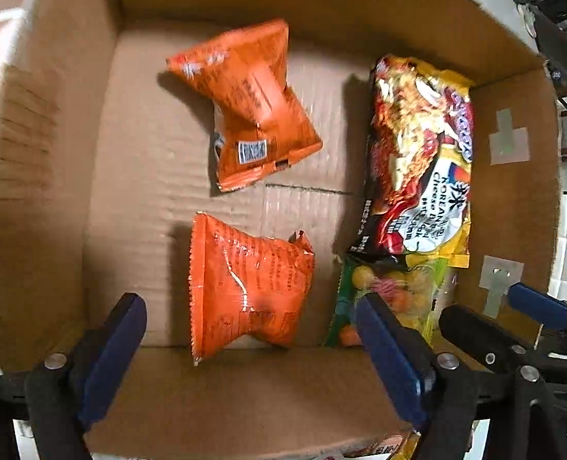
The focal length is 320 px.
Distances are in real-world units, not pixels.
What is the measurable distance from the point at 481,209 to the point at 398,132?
110mm

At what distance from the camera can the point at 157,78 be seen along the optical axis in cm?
16.5

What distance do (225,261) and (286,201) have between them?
0.208 feet

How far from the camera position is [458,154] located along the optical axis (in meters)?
0.192

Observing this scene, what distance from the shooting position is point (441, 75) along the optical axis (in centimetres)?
19.1

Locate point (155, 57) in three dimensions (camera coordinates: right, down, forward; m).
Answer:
(-0.077, -0.106, 0.162)

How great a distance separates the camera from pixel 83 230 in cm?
15.5

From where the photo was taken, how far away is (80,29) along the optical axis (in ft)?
0.328

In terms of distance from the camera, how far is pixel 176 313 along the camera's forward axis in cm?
18.4

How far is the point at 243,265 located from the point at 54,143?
11.0cm

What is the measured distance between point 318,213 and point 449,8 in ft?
0.518

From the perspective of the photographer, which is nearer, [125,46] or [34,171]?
[34,171]

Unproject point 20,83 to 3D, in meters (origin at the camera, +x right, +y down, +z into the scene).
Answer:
(-0.087, -0.048, 0.070)

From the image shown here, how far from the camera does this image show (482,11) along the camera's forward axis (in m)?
0.125

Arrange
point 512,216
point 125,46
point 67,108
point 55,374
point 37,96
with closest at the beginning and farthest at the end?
1. point 55,374
2. point 37,96
3. point 67,108
4. point 125,46
5. point 512,216

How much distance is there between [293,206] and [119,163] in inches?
4.38

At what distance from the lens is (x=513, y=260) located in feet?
0.630

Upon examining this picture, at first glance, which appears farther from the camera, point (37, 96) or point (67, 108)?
point (67, 108)

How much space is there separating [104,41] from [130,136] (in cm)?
6.0

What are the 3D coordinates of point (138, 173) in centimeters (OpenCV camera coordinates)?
(-8.4, -3.2, 16.9)

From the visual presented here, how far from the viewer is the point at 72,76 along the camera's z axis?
10.7 cm

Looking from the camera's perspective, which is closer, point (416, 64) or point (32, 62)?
point (32, 62)

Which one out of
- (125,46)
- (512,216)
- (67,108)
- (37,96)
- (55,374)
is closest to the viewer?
(55,374)
